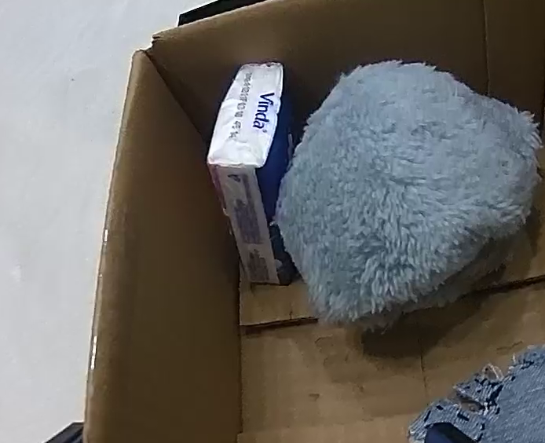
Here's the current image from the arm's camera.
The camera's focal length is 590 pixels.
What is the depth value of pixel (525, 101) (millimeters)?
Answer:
214 mm
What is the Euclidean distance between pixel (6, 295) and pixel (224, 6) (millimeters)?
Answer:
206 mm
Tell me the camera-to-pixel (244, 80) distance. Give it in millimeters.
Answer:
200 mm
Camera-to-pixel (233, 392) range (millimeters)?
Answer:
207 mm
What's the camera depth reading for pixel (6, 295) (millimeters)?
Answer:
305 mm
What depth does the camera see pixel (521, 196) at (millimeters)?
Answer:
166 mm
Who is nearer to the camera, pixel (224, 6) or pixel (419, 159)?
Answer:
pixel (419, 159)
